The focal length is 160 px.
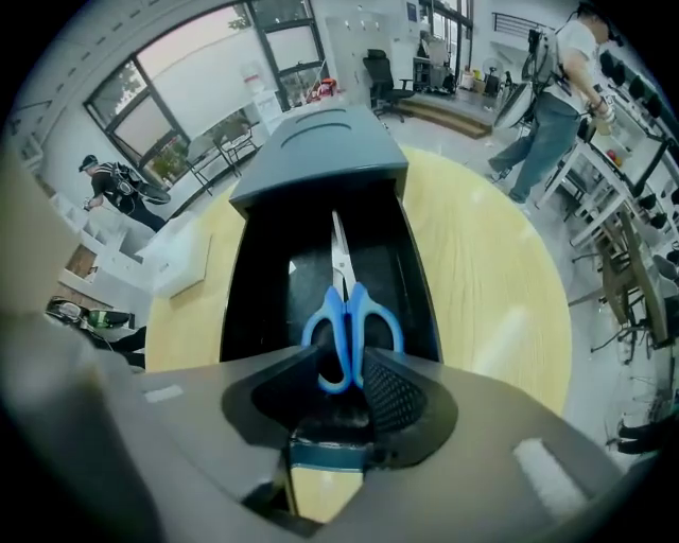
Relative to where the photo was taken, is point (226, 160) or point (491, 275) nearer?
point (491, 275)

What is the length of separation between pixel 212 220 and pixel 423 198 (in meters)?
0.31

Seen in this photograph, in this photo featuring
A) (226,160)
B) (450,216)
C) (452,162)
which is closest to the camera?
(450,216)

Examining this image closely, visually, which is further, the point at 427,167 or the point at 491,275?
the point at 427,167

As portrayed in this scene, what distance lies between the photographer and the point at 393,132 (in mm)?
1638

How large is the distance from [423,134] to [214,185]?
3.05 m

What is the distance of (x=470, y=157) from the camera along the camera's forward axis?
1.25 metres

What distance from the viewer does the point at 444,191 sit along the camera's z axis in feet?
0.54

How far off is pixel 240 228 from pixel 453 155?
207.7cm

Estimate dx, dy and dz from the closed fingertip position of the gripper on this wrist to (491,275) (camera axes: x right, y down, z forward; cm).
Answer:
(14.1, -4.6, 0.6)

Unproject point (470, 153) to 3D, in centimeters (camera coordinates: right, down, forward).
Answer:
(144.7, -130.0, 128.0)

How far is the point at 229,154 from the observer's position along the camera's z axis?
1640mm

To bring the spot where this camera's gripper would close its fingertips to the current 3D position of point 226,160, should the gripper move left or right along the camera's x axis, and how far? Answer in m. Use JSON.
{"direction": "left", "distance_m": 1.631}

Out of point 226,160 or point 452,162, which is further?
point 226,160

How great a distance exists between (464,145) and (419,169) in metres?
2.23

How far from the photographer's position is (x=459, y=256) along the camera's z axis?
12.7 cm

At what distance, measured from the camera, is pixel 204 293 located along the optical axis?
0.15 metres

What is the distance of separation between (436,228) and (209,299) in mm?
258

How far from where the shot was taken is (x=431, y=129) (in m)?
1.59

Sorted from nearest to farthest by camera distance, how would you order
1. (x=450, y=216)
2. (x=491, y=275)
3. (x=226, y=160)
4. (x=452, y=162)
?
1. (x=491, y=275)
2. (x=450, y=216)
3. (x=452, y=162)
4. (x=226, y=160)

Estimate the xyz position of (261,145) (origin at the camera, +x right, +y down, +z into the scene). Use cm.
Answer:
(-124.8, -187.1, 193.6)

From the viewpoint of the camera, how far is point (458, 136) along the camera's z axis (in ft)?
4.81

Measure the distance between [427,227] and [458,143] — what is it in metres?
2.34

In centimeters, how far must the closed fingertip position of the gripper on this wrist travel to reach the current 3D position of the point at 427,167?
24.6

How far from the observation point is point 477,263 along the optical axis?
0.12m

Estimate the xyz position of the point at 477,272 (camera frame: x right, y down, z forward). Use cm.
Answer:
(12.1, 0.4, 11.8)
